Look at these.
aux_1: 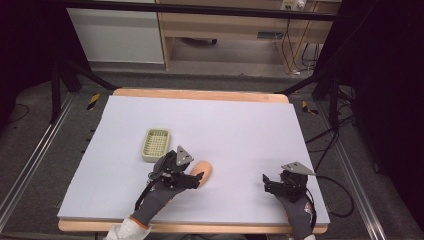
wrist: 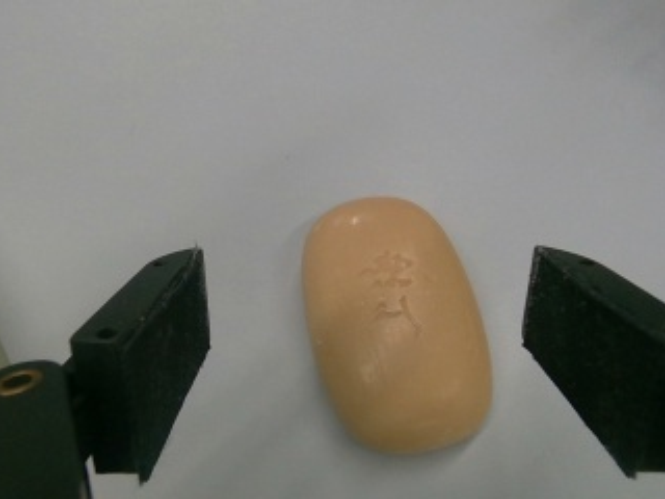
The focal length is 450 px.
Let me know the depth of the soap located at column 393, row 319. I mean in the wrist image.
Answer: approximately 145 mm
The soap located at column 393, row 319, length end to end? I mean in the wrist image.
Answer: approximately 89 mm
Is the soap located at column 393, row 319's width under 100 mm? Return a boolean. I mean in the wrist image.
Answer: true
